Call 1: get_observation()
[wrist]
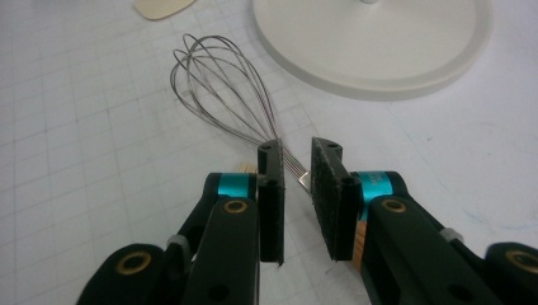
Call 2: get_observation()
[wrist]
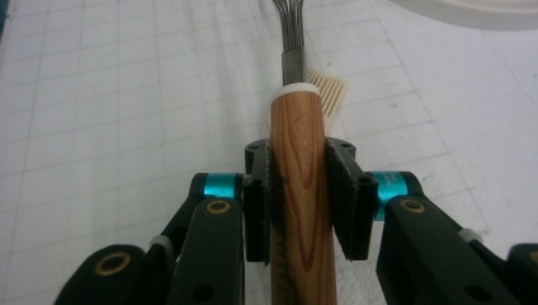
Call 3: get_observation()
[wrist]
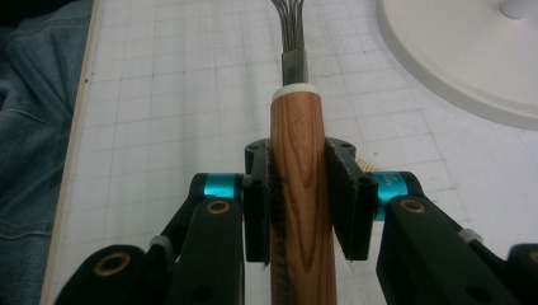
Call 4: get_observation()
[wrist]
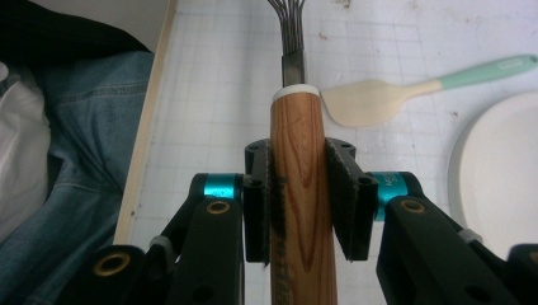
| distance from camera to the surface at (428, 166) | 8.7 in |
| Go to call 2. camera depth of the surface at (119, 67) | 6.5 in |
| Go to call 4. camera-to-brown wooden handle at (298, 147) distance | 3.2 in |
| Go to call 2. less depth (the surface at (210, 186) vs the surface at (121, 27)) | The surface at (210, 186) |
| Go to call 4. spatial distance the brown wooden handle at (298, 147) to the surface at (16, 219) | 11.6 in |
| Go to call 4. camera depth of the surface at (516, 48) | 10.4 in |
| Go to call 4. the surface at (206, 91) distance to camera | 9.4 in |
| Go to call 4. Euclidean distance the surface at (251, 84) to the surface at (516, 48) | 10.2 in |
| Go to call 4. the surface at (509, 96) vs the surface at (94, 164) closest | The surface at (509, 96) |
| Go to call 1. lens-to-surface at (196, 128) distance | 8.2 in |
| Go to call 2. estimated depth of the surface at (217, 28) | 7.0 in |
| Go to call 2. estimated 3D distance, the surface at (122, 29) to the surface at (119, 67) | 1.2 in |
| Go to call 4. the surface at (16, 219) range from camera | 9.7 in |
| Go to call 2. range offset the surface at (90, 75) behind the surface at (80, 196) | 1.2 in |
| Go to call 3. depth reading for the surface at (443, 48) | 8.1 in |
